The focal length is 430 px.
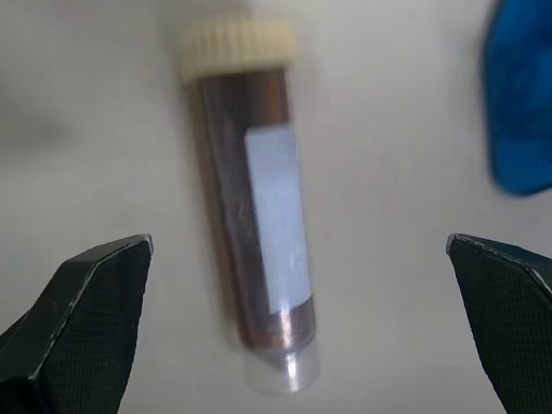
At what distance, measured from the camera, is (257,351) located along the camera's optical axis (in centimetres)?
14.9

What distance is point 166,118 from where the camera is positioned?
14.1 cm

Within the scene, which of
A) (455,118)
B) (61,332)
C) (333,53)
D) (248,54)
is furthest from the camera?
(455,118)

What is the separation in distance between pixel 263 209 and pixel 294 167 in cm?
1.8

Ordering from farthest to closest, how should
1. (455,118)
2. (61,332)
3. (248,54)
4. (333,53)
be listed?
(455,118)
(333,53)
(248,54)
(61,332)

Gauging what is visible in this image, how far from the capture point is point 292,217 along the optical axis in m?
0.139

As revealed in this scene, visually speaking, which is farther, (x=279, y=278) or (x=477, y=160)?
(x=477, y=160)

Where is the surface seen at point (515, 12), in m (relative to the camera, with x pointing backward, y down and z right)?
(-0.164, -0.074, 0.091)

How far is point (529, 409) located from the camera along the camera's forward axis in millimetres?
73

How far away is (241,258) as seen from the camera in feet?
0.457

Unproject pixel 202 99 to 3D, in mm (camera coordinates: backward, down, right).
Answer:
(-131, -33, -23)

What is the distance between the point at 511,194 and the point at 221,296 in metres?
0.143

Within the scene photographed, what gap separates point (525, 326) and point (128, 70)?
0.126m

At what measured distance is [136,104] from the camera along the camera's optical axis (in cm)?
13.7

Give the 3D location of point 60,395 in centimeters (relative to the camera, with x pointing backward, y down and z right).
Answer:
(-6.0, 2.7, -3.1)

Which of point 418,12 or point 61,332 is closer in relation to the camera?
point 61,332

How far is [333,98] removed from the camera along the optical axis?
0.523 ft

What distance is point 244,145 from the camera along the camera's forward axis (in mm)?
129

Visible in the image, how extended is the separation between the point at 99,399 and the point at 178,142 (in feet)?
0.304

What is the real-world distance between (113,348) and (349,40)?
132 millimetres

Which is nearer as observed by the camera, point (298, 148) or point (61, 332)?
point (61, 332)

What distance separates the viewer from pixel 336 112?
16.1 cm

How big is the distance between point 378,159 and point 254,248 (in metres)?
0.067
